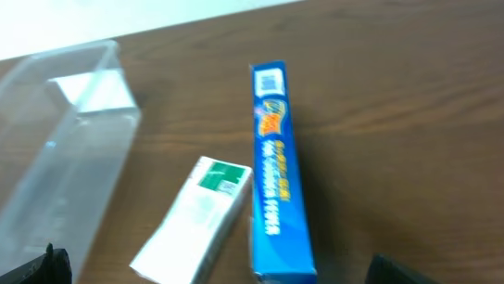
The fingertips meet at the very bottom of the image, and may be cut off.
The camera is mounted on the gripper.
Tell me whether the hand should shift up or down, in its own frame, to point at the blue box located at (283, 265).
down

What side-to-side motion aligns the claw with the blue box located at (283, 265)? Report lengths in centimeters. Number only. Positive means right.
3

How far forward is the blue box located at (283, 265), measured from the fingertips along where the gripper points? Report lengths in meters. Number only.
0.03

